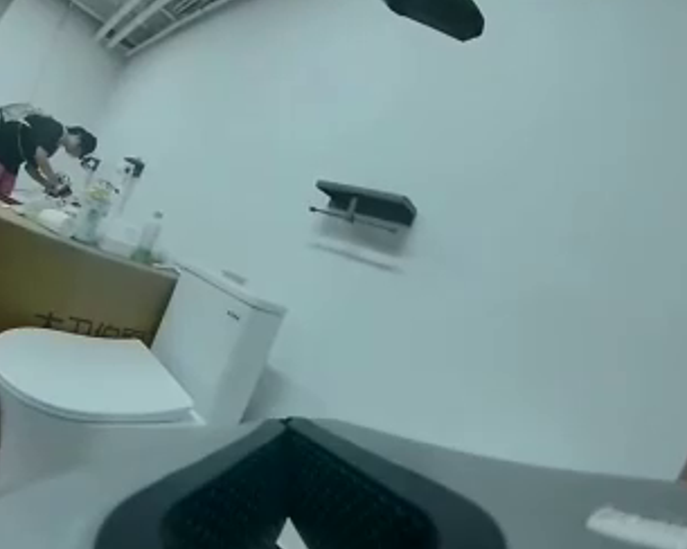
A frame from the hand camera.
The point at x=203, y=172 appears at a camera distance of 5.0 feet.
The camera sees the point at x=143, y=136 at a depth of 7.0 feet.
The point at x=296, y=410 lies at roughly 3.1 feet from the camera.
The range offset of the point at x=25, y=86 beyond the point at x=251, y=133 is 3.1 feet.
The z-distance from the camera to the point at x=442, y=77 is 3.3 feet.
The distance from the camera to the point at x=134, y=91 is 8.8 feet.
